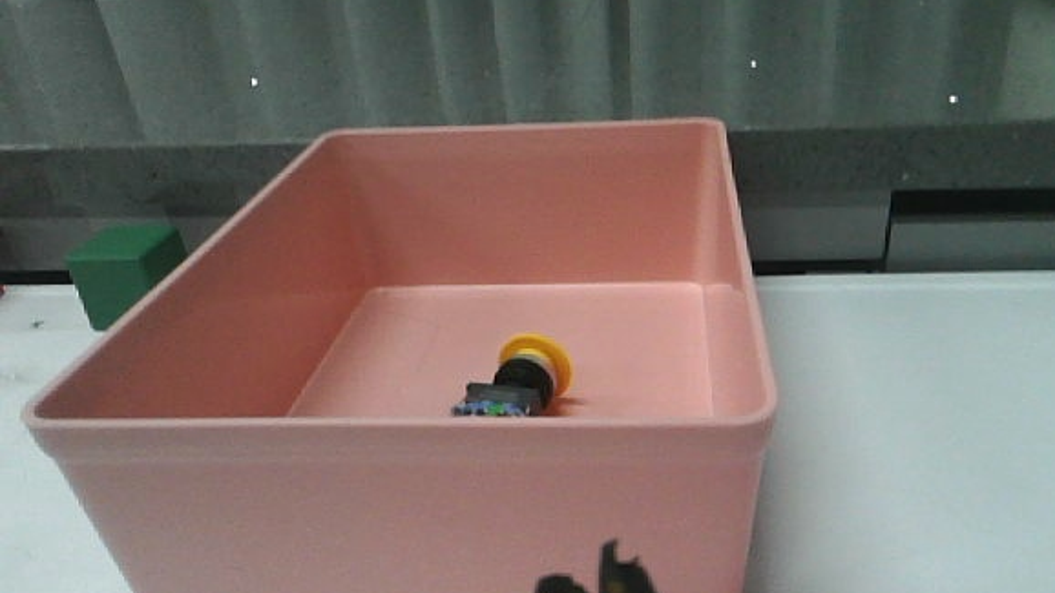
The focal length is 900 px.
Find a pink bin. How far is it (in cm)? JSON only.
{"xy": [258, 442], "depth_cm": 27.9}
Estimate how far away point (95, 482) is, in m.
0.29
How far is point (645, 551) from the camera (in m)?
0.29
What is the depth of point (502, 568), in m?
0.30
